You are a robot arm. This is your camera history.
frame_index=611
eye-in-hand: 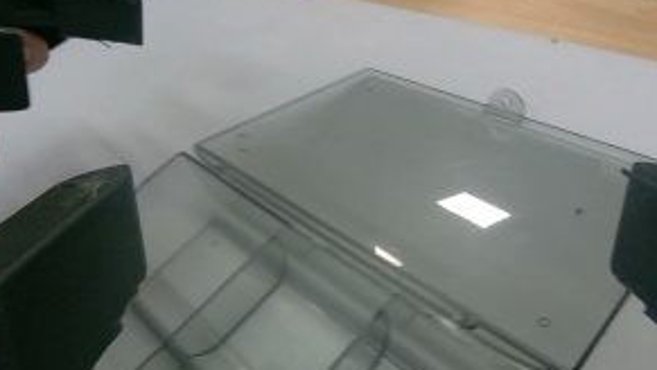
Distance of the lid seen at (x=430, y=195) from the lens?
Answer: About 9.1 in from the camera.
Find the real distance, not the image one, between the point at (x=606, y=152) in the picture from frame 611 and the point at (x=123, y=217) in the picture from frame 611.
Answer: It's about 8.3 in.
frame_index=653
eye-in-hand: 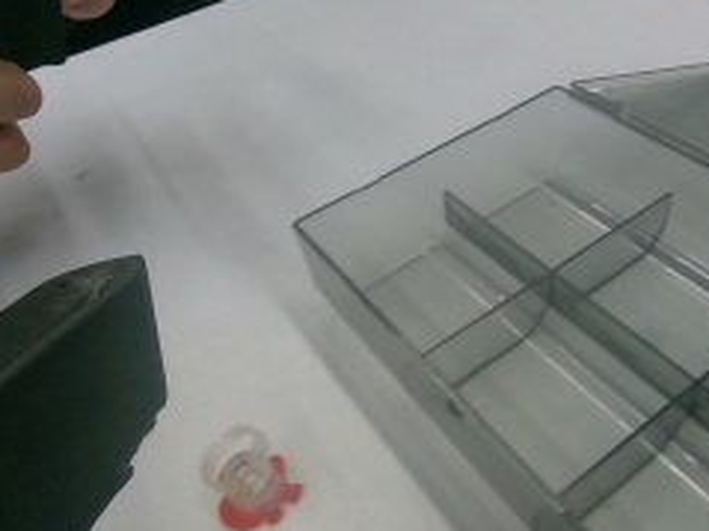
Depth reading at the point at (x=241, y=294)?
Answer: About 10.5 in from the camera.
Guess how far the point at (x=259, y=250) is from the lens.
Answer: Maybe 11.2 in.
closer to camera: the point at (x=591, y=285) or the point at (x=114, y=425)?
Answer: The point at (x=114, y=425), by the look of it.
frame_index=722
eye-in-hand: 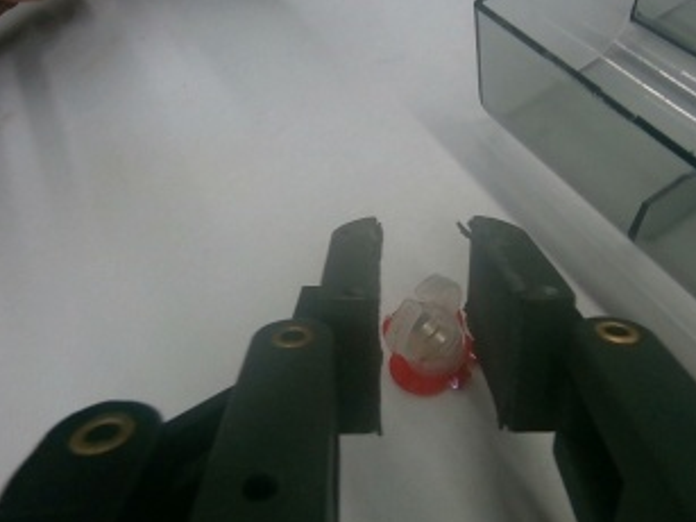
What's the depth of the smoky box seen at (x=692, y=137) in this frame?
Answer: The camera is 5.4 in from the smoky box seen at (x=692, y=137).
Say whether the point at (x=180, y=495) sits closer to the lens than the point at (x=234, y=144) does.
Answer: Yes.
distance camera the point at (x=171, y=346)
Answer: The camera is 5.8 in from the point at (x=171, y=346).
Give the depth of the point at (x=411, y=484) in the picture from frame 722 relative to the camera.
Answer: It's about 4.4 in away.
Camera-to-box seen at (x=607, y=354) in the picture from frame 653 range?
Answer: Roughly 8.2 in.
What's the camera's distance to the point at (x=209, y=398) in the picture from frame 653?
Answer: It's about 9.2 in away.
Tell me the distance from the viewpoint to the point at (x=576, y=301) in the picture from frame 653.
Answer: The depth is 8.0 in.
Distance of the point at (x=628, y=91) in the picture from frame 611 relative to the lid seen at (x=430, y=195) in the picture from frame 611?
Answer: Roughly 4.5 in in a straight line.
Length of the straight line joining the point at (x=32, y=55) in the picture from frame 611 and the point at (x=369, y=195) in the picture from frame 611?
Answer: Around 6.5 in.
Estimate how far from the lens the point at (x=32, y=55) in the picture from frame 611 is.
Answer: Close to 8.7 in.
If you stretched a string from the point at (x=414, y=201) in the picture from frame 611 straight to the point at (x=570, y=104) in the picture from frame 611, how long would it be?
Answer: 3.8 in or so.
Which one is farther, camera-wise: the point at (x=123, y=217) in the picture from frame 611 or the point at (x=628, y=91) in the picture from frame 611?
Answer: The point at (x=628, y=91) in the picture from frame 611, it's more distant.
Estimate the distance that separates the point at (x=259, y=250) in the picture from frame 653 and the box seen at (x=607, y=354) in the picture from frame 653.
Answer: roughly 5.9 in
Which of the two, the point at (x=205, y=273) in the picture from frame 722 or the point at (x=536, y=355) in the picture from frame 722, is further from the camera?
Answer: The point at (x=205, y=273) in the picture from frame 722 is the farther one.
